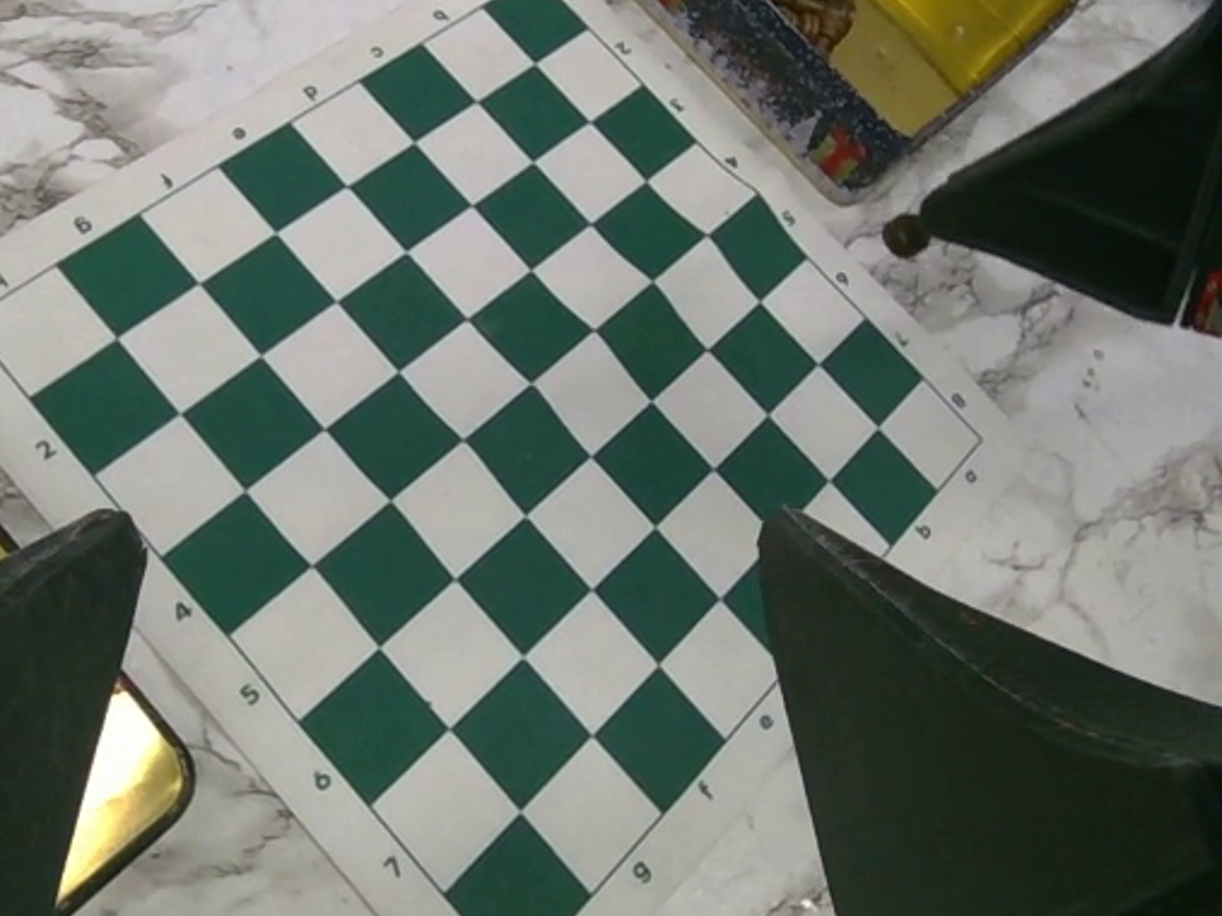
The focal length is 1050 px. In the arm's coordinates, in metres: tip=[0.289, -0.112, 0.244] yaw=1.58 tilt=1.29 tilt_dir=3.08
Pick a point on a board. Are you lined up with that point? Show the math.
Board: pixel (447, 341)
Where the gripper would land if it went straight down: (316, 720)
Error right in the image ≈ 0.042 m
Error up in the image ≈ 0.144 m
Image right, in the arm's axes = (cos(yaw), sin(yaw)) = (cos(1.58), sin(1.58)) = (-0.009, 1.000)
Image up, in the arm's axes = (-sin(yaw), cos(yaw)) = (-1.000, -0.009)
Move = error right × image right + error up × image up = 0.042 × (-0.009, 1.000) + 0.144 × (-1.000, -0.009) = (-0.144, 0.041) m
New position = tip + move = (0.289, -0.112) + (-0.144, 0.041) = (0.145, -0.071) m
Length of the move = √((-0.144)² + 0.041²) = 0.150 m
Lined up (within 0.02 m)? 0.150 ≥ 0.02, so no
